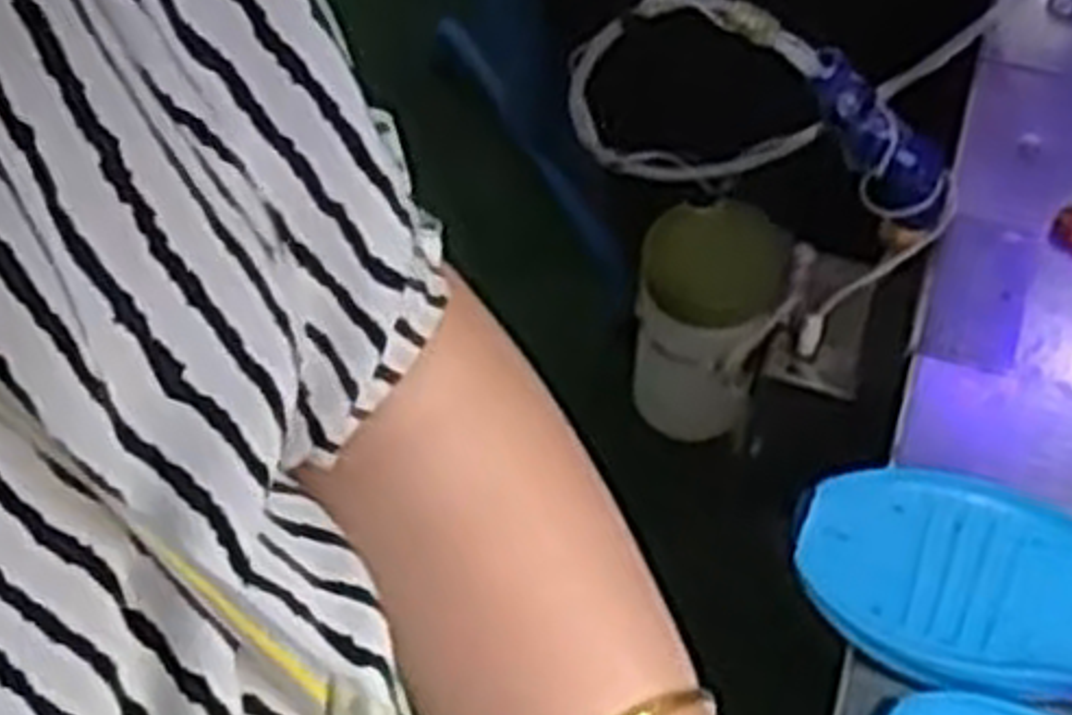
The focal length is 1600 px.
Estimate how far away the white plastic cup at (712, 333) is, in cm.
91.5
